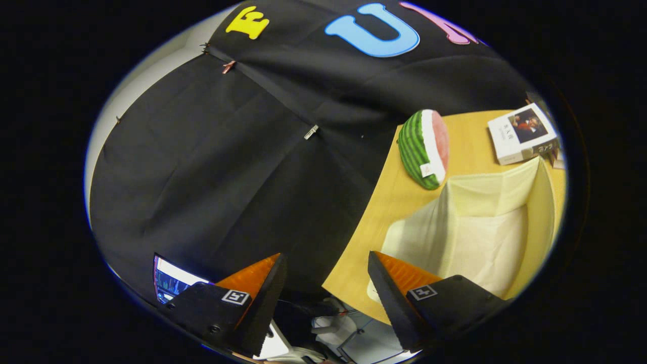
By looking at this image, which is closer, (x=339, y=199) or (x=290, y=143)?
(x=290, y=143)

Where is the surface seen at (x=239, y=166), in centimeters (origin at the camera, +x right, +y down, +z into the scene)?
(-42.6, -12.4, 71.6)

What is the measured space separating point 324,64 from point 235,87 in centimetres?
51.9

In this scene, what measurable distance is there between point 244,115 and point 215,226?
655mm

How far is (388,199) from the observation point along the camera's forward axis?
0.541m

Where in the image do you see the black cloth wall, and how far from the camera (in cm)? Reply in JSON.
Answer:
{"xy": [227, 167], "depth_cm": 68.1}

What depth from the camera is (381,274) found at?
0.098m

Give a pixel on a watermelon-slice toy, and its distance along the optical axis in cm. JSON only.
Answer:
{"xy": [424, 149], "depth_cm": 38.7}

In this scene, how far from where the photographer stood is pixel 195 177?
58.7cm

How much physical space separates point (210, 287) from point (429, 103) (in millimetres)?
886

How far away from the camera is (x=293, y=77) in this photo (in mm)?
691

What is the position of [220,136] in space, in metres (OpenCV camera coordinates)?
(-0.529, -0.294, 0.652)

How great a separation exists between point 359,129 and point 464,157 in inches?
25.50

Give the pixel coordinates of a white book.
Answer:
[523,134]

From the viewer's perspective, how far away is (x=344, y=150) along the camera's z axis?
103.6 cm

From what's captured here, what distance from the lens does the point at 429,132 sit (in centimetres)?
38.1

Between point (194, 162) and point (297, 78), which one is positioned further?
point (297, 78)

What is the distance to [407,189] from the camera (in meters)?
0.497

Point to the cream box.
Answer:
(485, 227)

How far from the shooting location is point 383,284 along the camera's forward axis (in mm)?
91

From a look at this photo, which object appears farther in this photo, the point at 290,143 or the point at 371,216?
the point at 290,143

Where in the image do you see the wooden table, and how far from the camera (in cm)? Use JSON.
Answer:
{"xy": [384, 212], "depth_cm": 52.2}
